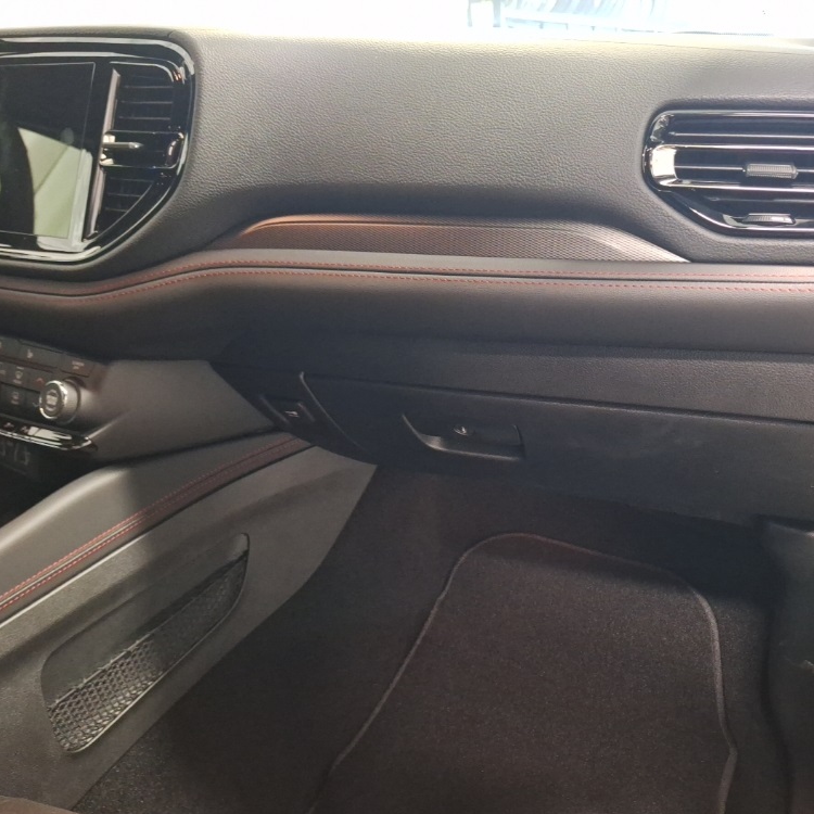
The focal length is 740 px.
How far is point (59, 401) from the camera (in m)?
0.56
